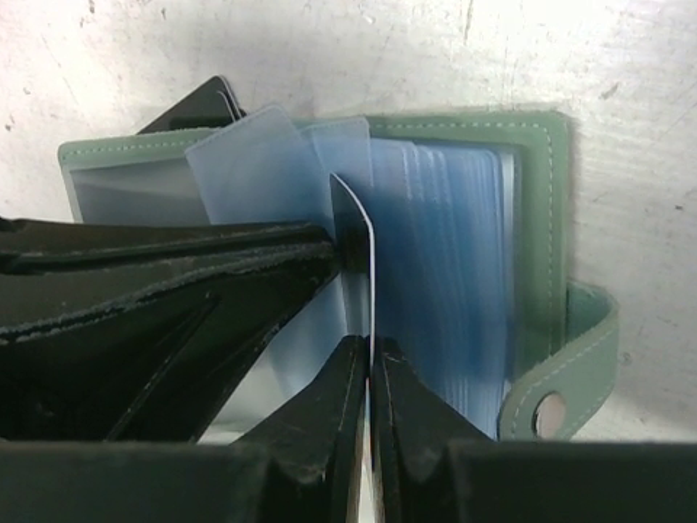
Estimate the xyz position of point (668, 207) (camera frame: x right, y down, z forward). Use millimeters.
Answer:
(70, -12, 120)

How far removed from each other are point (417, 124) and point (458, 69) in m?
0.02

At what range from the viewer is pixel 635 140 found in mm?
119

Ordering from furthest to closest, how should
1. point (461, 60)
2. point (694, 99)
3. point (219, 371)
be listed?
point (219, 371), point (461, 60), point (694, 99)

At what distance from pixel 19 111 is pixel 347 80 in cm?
16.1

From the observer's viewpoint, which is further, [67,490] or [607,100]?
[607,100]

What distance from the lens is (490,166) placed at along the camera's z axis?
0.14 metres

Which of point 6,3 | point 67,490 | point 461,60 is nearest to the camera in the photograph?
point 67,490

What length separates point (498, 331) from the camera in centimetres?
15.0

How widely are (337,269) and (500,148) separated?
5.8 centimetres

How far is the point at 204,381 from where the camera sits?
0.515 feet

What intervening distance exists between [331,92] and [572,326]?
88 mm

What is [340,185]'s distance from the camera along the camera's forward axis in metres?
0.16

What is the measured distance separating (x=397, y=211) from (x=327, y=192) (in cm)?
2.3

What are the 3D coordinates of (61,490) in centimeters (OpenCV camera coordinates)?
(-1.6, 1.3, 3.2)

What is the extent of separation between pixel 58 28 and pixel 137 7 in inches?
1.71

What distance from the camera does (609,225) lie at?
12.9 centimetres

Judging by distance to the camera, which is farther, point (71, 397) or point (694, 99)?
point (71, 397)

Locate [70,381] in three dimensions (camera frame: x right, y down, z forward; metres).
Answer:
(-0.064, 0.028, 0.133)

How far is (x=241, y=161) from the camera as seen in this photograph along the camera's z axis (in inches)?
6.60

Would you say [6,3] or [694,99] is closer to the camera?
[694,99]

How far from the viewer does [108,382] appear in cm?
14.0

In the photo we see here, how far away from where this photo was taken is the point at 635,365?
0.14 meters
